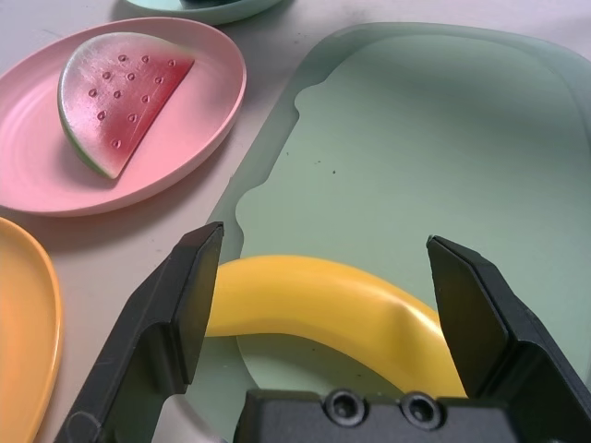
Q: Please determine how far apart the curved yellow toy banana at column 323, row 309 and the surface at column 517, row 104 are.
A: It comes to 21.1 cm.
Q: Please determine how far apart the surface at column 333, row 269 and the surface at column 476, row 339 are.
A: It comes to 7.5 cm.
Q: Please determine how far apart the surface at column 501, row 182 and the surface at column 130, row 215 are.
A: It comes to 23.1 cm.
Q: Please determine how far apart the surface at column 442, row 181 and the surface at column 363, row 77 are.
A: It comes to 11.4 cm.
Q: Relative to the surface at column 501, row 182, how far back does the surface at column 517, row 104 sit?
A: I'd say 3.4 cm.
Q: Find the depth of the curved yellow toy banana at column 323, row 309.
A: I'd estimate 15.0 cm.
